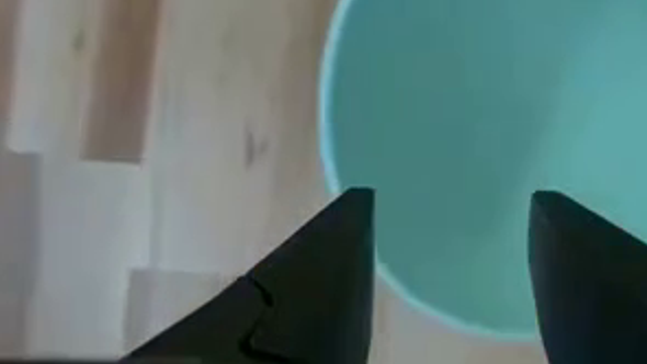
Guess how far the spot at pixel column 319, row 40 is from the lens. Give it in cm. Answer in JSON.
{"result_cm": 26.4}
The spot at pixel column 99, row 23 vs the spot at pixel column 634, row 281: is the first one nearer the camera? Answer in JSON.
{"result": false}
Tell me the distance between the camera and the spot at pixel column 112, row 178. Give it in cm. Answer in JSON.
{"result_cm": 26.4}
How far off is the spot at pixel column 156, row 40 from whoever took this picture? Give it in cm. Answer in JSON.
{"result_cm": 25.3}
